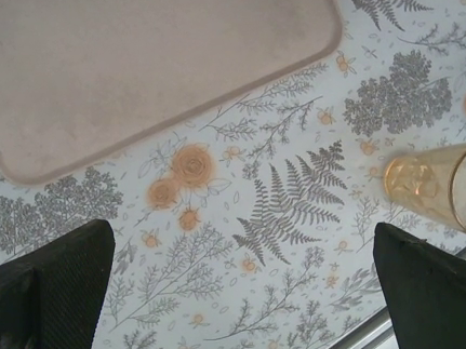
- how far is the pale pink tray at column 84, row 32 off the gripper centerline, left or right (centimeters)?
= 16 to the left
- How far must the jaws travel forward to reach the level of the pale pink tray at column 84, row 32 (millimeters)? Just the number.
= 297
